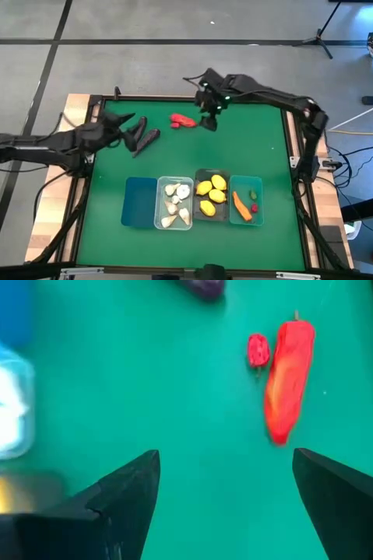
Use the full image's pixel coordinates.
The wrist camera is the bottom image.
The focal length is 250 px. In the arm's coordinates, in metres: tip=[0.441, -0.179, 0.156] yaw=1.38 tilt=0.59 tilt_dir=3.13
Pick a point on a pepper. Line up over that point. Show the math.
Pepper: at (288, 381)
Going straight down, the gripper lands at: (227, 471)
Offset right in the picture: about 0.066 m
Offset up in the picture: about 0.090 m
Picture right, in the arm's axes = (cos(yaw), sin(yaw)) = (cos(1.38), sin(1.38)) = (0.190, 0.982)
Picture up, in the arm's axes = (-sin(yaw), cos(yaw)) = (-0.982, 0.190)
Move = offset right * picture right + offset up * picture up = 0.066 * (0.190, 0.982) + 0.090 * (-0.982, 0.190) = (-0.076, 0.082) m
New position = tip + move = (0.441, -0.179) + (-0.076, 0.082) = (0.365, -0.097) m
Length of the move = sqrt((-0.076)^2 + 0.082^2) = 0.112 m
Already lined up (within 0.02 m)? 0.112 >= 0.02, so no
